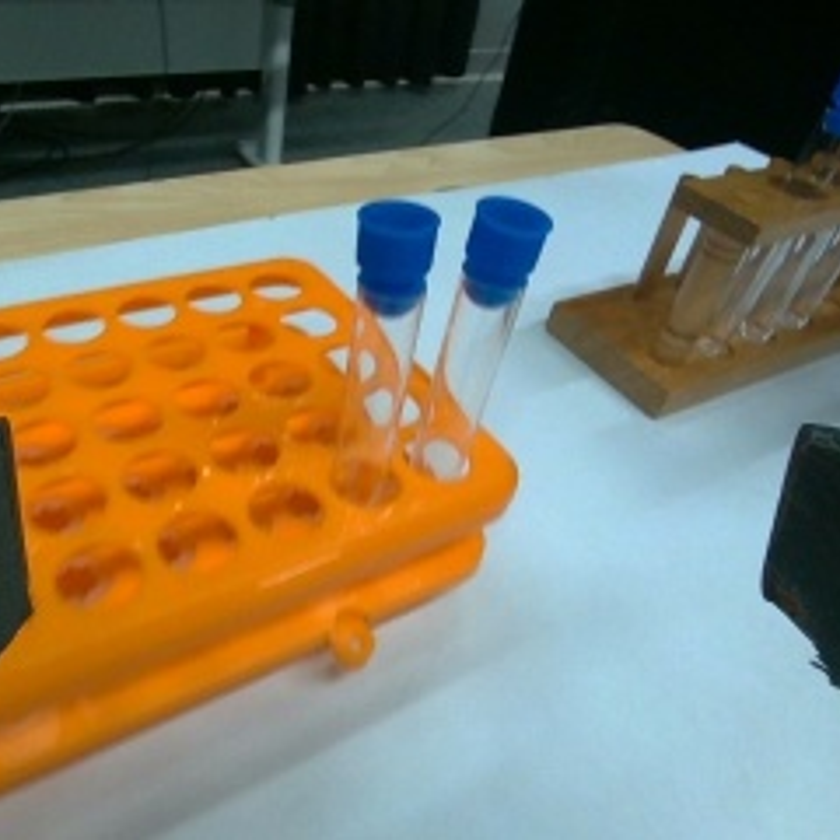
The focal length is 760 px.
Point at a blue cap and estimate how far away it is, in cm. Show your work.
Location: (509, 225)
Endpoints: (489, 307), (519, 199)
Size in pixels = sqrt((519 - 489)^2 + (307 - 199)^2) = 112 px
Actual size ≈ 2.3 cm
Distance = focal length * actual size / size in pixels = 760 * 2.3 / 112 = 15.6 cm
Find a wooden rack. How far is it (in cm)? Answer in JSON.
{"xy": [624, 327], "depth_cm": 32.4}
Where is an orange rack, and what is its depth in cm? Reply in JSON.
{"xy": [211, 568], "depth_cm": 16.5}
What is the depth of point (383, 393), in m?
0.17
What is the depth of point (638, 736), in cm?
19.9
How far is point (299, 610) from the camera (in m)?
0.19
